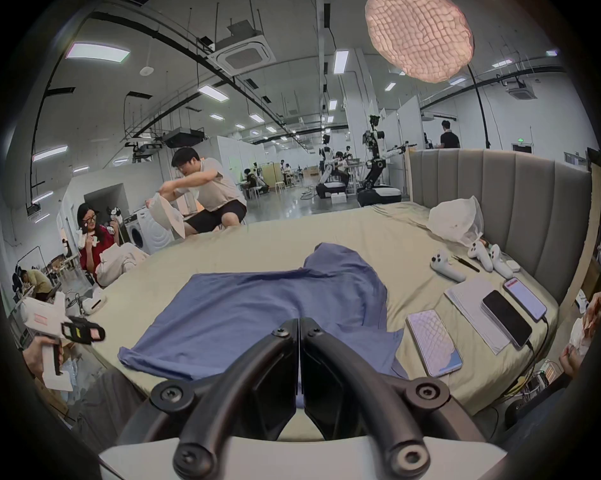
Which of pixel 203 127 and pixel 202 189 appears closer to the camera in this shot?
pixel 202 189

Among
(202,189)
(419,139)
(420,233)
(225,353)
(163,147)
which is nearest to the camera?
(225,353)

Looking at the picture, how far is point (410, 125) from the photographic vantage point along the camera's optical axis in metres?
2.203

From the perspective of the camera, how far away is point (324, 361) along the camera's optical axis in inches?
2.62

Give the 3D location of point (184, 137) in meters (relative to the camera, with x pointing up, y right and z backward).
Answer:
(3.880, -4.369, -5.183)

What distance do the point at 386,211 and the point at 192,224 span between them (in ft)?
5.212

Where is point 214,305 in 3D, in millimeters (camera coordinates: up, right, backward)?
(-188, -247, -461)

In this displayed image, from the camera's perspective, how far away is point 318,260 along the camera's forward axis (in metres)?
0.559

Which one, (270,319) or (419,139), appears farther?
(419,139)

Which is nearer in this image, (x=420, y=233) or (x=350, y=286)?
(x=350, y=286)

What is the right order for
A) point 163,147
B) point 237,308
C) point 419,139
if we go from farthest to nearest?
1. point 163,147
2. point 419,139
3. point 237,308

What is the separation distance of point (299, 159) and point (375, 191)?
498.5cm

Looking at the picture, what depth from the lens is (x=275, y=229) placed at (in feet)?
3.313

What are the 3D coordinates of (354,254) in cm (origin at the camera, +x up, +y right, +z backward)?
(-4.7, 17.7, -57.1)

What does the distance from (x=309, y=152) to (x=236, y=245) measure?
21.889ft

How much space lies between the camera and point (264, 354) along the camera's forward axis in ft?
0.216

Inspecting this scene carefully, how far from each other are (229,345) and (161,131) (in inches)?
331.14

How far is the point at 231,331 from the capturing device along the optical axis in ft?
1.209

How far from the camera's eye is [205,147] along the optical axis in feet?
20.220

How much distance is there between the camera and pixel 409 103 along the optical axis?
1987 millimetres

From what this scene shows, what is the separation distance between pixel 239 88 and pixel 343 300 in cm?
583.8

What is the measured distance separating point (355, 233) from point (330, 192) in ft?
11.193

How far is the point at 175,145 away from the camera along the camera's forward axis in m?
5.355
